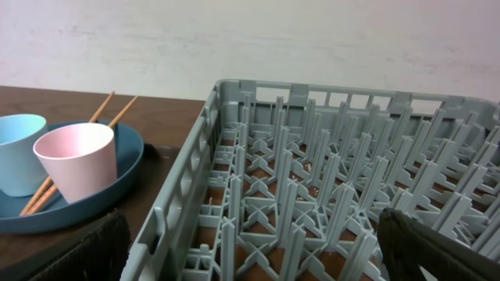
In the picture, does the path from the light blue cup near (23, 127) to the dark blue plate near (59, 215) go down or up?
down
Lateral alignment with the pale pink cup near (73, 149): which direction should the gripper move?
left
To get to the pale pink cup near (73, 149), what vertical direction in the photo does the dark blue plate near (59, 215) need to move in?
up
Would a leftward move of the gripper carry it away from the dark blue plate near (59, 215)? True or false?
false
